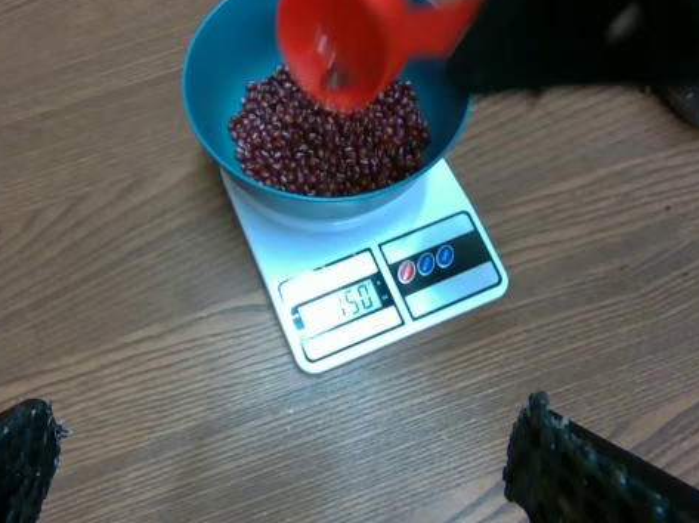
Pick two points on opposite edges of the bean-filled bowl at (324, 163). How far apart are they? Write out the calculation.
True size ≈ 16.2 cm
Edge pixels: (184, 62), (431, 166)
Size in the image = √((431 − 184)² + (166 − 62)²) = 268 px
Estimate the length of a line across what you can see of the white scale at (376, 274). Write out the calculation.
True size ≈ 15.2 cm
Edge pixels: (263, 277), (466, 196)
Size in the image = √((466 − 263)² + (277 − 196)²) = 219 px
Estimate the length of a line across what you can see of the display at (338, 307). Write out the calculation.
True size ≈ 5.1 cm
Edge pixels: (303, 322), (375, 292)
Size in the image = √((375 − 303)² + (322 − 292)²) = 78 px
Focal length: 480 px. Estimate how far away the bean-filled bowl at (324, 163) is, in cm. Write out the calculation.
Distance from the camera = focal length × true size / size in the image = 480 × 16.2 / 268 = 29.0 cm
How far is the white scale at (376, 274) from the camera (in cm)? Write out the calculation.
Distance from the camera = focal length × true size / size in the image = 480 × 15.2 / 219 = 33.3 cm
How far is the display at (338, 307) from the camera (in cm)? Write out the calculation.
Distance from the camera = focal length × true size / size in the image = 480 × 5.1 / 78 = 31.4 cm
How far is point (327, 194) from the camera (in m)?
0.296
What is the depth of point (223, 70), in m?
0.314
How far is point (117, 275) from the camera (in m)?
0.346
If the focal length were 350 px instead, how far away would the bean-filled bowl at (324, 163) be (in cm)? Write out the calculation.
Distance from the camera = focal length × true size / size in the image = 350 × 16.2 / 268 = 21.2 cm
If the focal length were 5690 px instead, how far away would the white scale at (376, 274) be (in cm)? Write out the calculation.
Distance from the camera = focal length × true size / size in the image = 5690 × 15.2 / 219 = 394.9 cm
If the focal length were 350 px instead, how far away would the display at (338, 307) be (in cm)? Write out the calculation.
Distance from the camera = focal length × true size / size in the image = 350 × 5.1 / 78 = 22.9 cm
